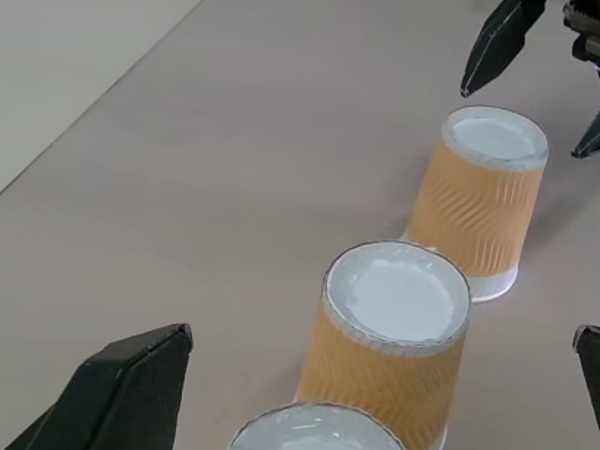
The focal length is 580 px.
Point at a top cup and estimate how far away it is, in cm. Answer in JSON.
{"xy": [473, 210], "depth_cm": 29.0}
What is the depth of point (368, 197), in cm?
37.5
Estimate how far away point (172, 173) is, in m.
0.373
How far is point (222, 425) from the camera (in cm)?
25.3
